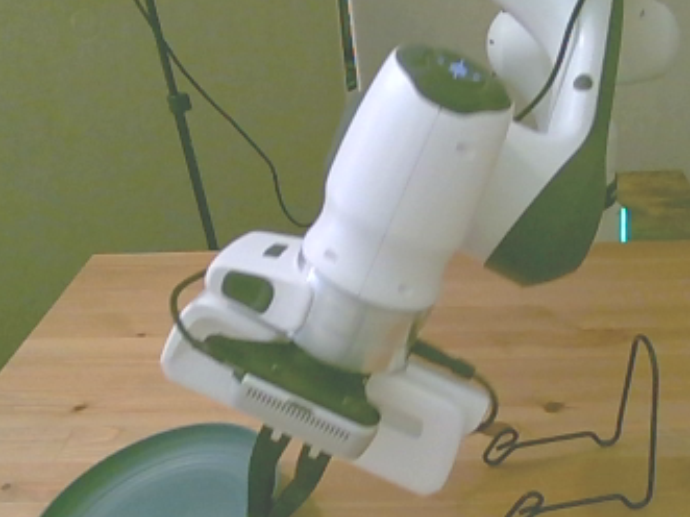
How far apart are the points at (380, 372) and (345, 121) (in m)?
0.15
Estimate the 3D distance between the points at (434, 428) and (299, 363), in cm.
9.3
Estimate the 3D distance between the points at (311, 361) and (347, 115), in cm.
14.9
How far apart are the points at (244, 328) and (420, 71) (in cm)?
18.8
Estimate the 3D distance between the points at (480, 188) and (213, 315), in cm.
18.4
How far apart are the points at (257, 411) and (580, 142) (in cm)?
27.6
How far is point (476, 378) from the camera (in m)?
0.51
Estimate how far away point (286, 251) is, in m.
0.51
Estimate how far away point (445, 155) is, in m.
0.42
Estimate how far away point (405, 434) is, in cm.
51.3
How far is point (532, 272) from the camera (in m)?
0.53
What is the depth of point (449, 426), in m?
0.51
